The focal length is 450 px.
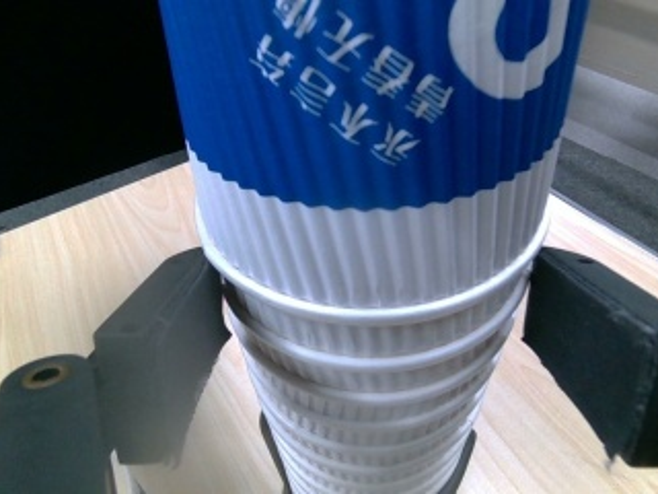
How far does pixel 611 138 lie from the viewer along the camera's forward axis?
5.189ft

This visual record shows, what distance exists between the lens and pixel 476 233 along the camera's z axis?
0.061 metres

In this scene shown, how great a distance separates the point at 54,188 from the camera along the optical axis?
1.105 metres

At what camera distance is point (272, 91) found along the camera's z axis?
0.049m

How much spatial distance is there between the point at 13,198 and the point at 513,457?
48.95 inches

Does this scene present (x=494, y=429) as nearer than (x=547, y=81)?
No

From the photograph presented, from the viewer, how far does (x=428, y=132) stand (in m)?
0.050

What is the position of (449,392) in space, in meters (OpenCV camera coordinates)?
(0.023, 0.028, 0.086)

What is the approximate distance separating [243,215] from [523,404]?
0.318 metres

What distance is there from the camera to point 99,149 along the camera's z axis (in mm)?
1051

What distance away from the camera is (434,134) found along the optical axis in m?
0.050

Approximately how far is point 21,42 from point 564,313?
105.8cm

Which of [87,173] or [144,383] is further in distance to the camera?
[87,173]

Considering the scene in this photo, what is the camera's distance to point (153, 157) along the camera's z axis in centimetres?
110.4

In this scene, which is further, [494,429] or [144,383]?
[494,429]

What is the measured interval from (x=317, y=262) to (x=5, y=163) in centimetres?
124.3

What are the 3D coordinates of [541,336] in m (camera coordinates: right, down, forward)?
(0.044, 0.018, 0.092)

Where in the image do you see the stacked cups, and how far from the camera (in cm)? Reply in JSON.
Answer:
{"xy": [373, 256], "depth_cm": 6.0}
